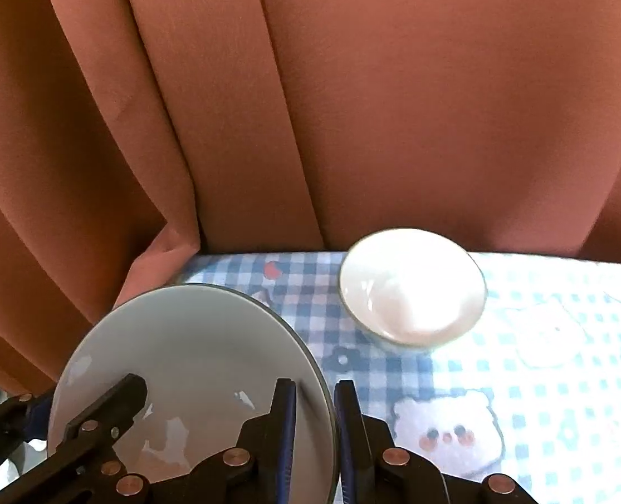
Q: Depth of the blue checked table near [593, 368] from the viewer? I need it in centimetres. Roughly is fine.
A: 25 centimeters
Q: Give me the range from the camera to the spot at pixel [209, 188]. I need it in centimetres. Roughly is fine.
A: 31 centimeters
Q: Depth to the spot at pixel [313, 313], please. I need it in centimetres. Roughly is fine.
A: 33 centimeters
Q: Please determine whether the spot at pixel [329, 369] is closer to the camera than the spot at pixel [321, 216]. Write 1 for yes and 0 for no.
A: 1
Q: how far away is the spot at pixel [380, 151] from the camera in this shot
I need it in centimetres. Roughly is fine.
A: 29 centimeters
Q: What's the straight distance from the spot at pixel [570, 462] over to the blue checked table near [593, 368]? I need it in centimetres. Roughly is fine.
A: 11 centimeters
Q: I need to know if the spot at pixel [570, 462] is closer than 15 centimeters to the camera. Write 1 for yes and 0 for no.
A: 0
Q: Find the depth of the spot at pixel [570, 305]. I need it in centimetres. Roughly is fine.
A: 31 centimeters
